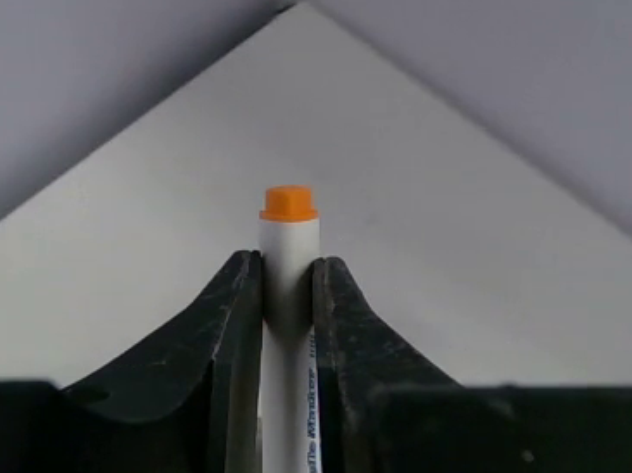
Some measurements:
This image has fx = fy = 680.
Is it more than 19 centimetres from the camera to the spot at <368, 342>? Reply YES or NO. NO
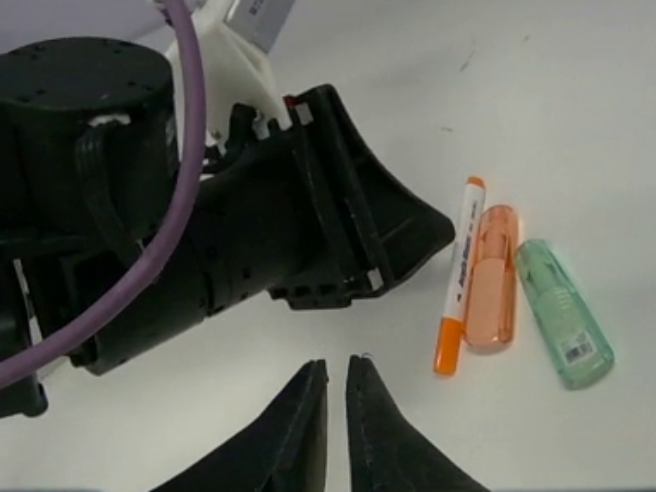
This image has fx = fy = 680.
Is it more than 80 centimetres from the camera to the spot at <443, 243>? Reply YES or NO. NO
